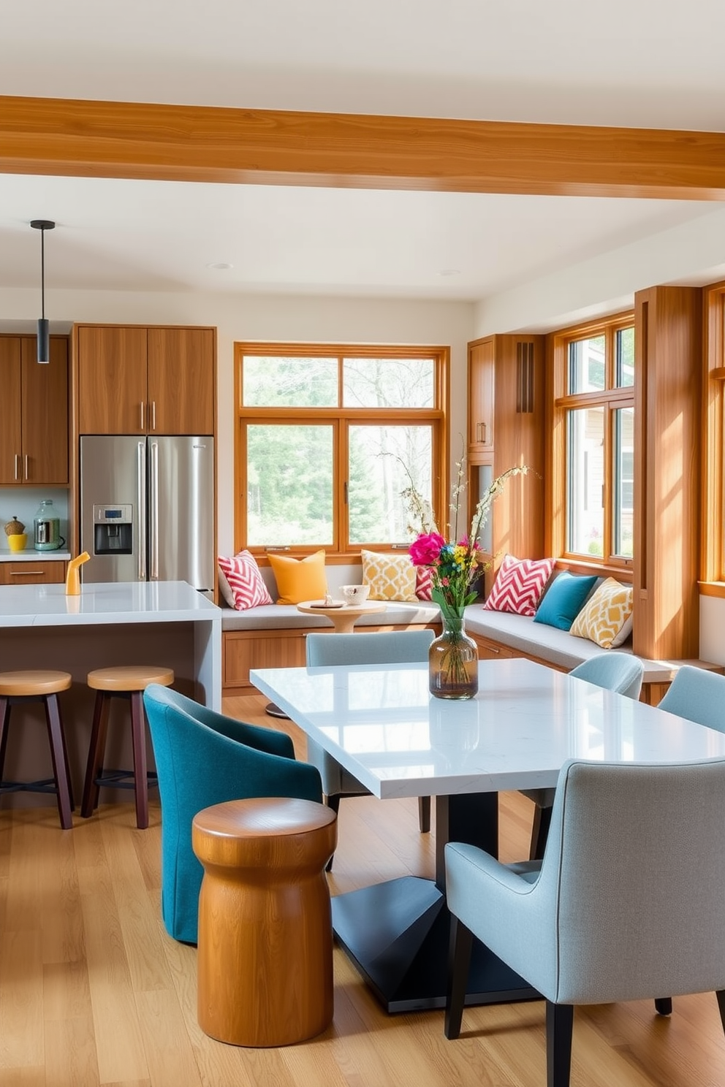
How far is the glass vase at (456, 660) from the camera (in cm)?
326.0
